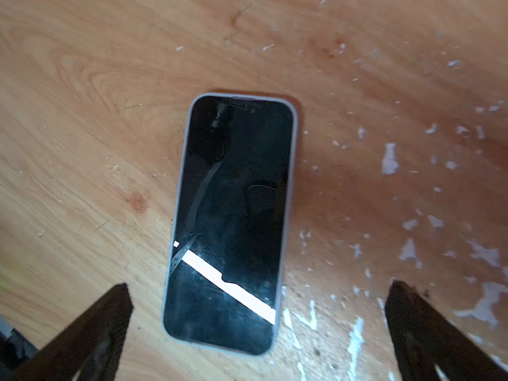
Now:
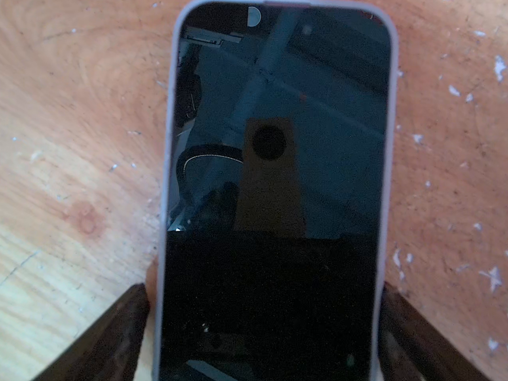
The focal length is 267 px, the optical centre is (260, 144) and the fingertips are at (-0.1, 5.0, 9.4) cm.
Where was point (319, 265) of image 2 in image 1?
[254, 231]
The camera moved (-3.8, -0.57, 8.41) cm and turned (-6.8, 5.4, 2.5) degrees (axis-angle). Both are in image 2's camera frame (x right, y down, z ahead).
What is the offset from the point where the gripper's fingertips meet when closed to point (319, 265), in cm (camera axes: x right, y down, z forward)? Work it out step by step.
Match in image 1: (254, 231)
Lens distortion: small
With the camera's turn undone = (254, 231) rotated by (6.8, -5.4, -2.5) degrees = (232, 198)
Shift in x = 232 - 319 = -87 px
Pixels from centre = 232 - 260 = -28 px
Depth = (focal length * move right - pixels from centre * move ahead) / shift = (267 * (-3.8) - (-28) * 8.41) / (-87) = (-1014.6 - (-235.48)) / (-87) = -779.12 / (-87) = 9.0 cm
Right of the camera ≈ 2.0 cm
Down from the camera ≈ 3.8 cm
From the fingertips = (right, down, depth) - fingertips = (2.0, 3.8, 9.0) - (-0.1, 5.0, 9.4) = (2.1, -1.2, -0.4) cm
If I closed now, would that point be between the fingertips? maybe
